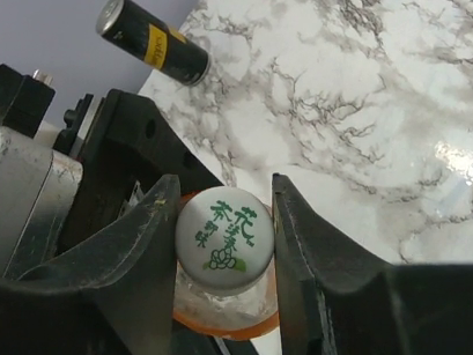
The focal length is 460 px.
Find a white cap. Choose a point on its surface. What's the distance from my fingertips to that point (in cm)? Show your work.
Where the fingertips would meet: pixel (227, 187), depth ≈ 14.9 cm
White cap: pixel (226, 226), depth ≈ 12.9 cm
Forward = object depth - fingertip depth = 12.9 - 14.9 = -2.0 cm
Right of the fingertips ≈ 0.0 cm
Down from the fingertips ≈ 0.8 cm
Total distance = √(forward² + right² + down²) = √((-2.0)² + 0.0² + 0.8²) = 2.2 cm
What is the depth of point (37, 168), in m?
0.11
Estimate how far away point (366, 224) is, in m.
0.36
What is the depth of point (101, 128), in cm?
16.7
